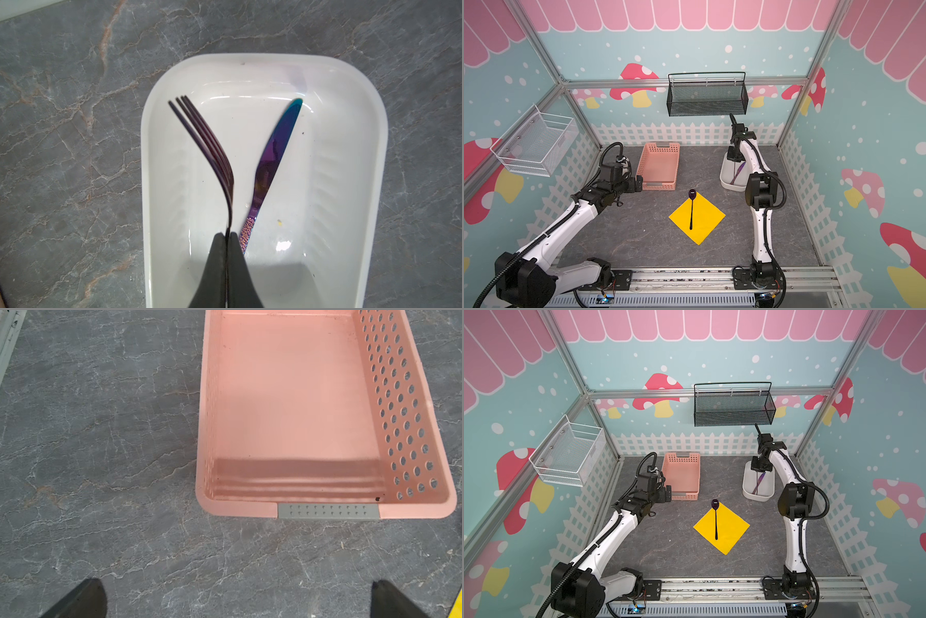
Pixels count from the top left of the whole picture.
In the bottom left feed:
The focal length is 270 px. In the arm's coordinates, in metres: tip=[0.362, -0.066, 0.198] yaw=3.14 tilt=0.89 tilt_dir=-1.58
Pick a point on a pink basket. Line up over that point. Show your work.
Pink basket: at (399, 397)
Going straight down, the gripper lands at: (231, 583)
Offset right in the picture ≈ 0.179 m
Offset up in the picture ≈ 0.166 m
Picture right, in the arm's axes = (cos(yaw), sin(yaw)) = (cos(3.14), sin(3.14)) = (-1.000, 0.002)
Picture up, in the arm's axes = (-sin(yaw), cos(yaw)) = (-0.002, -1.000)
Move = offset right × picture right + offset up × picture up = 0.179 × (-1.000, 0.002) + 0.166 × (-0.002, -1.000) = (-0.179, -0.166) m
Target = tip + move = (0.362, -0.066) + (-0.179, -0.166) = (0.183, -0.232) m
Length of the move = √((-0.179)² + (-0.166)²) = 0.244 m
Lined up before the move (within 0.02 m)? 0.244 ≥ 0.02, so no
